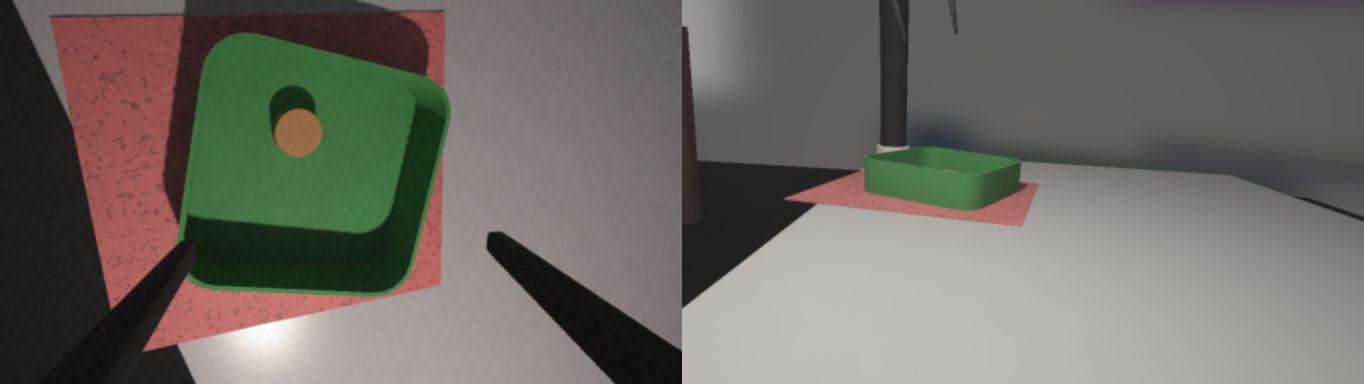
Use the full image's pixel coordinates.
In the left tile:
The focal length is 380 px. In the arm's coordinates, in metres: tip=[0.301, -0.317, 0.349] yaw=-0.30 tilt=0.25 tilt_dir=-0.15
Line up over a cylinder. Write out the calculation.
Cylinder: pixel (296, 131)
Going straight down, the gripper lands at: (254, 137)
Offset right in the picture ≈ 0.040 m
Offset up in the picture ≈ 0.006 m
Picture right, in the arm's axes = (cos(yaw), sin(yaw)) = (cos(-0.30), sin(-0.30)) = (0.955, -0.296)
Picture up, in the arm's axes = (-sin(yaw), cos(yaw)) = (0.296, 0.955)
Move = offset right × picture right + offset up × picture up = 0.040 × (0.955, -0.296) + 0.006 × (0.296, 0.955) = (0.040, -0.006) m
Target = tip + move = (0.301, -0.317) + (0.040, -0.006) = (0.341, -0.323) m
Length of the move = √(0.040² + (-0.006)²) = 0.040 m
Lined up already (within 0.02 m)? 0.040 ≥ 0.02, so no
